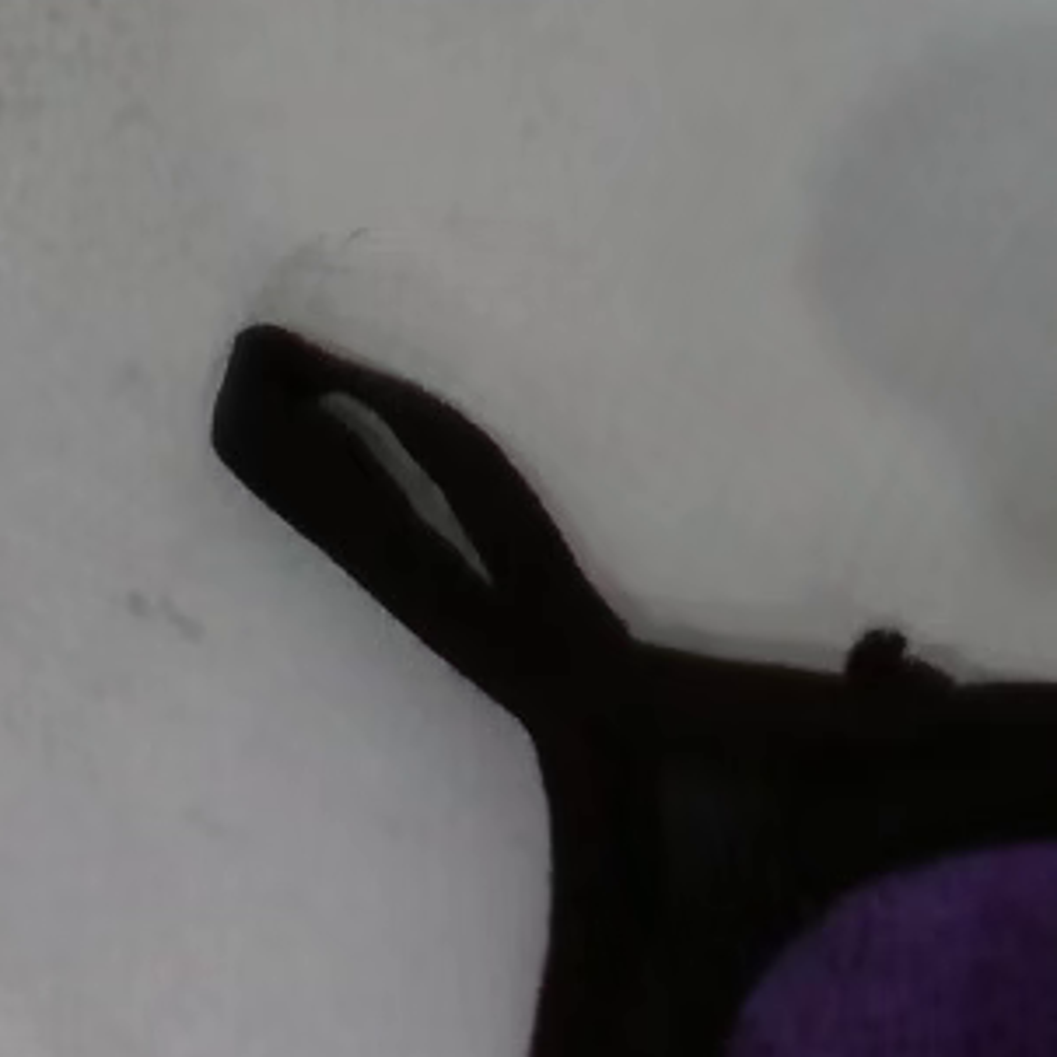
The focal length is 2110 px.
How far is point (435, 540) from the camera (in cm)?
20.8
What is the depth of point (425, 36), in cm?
21.4
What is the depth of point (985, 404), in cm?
22.5
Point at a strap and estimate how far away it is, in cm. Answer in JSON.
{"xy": [432, 523], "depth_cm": 20.9}
